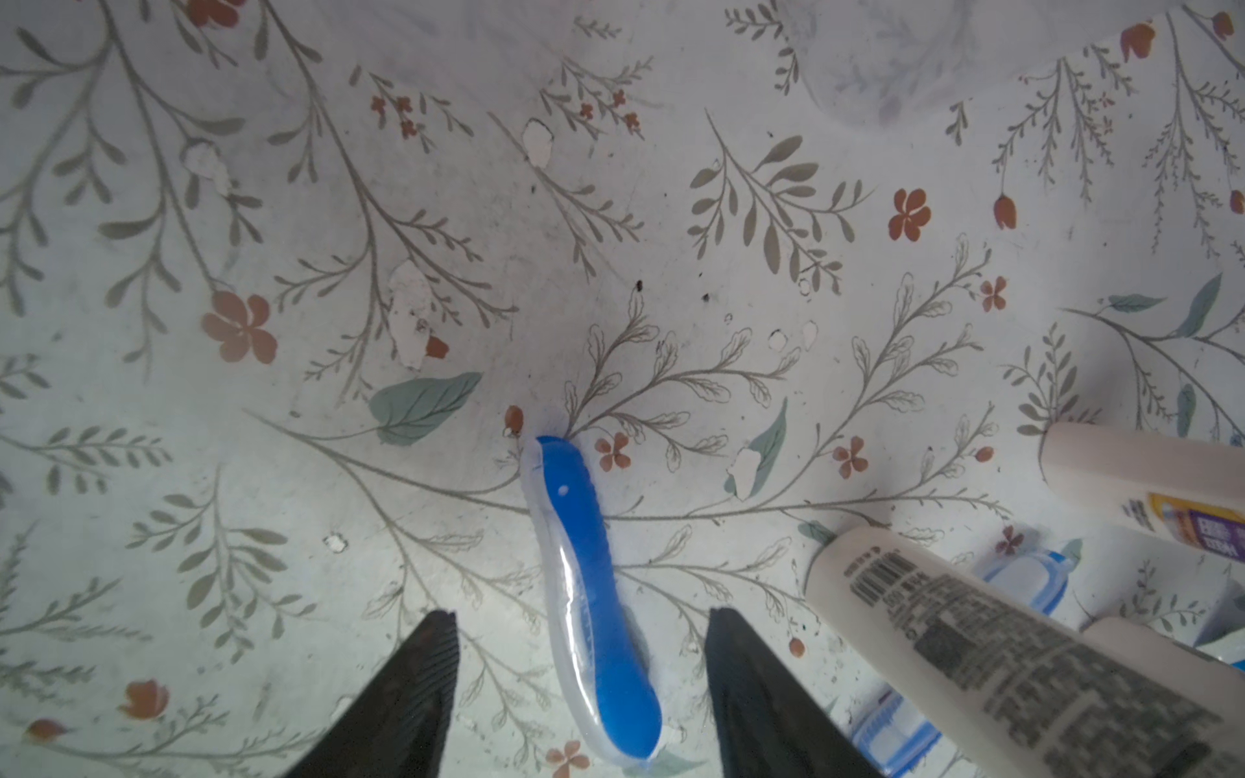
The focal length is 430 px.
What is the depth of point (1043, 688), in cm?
9.0
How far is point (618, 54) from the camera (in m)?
0.123
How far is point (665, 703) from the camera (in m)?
0.150
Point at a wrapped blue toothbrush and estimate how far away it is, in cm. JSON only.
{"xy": [592, 585], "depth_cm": 13.1}
